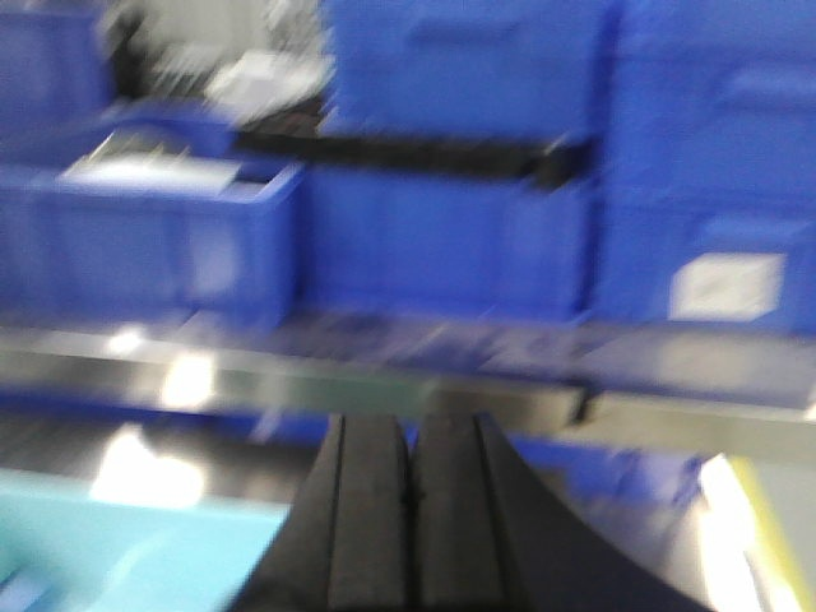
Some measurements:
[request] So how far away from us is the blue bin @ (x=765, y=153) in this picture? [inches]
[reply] Its depth is about 25.0 inches.
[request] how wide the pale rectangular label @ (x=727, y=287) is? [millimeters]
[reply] Around 78 millimeters, I'd say.
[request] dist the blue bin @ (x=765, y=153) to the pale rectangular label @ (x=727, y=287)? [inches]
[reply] roughly 6.0 inches
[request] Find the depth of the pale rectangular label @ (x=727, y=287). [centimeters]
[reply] Around 70.4 centimeters.
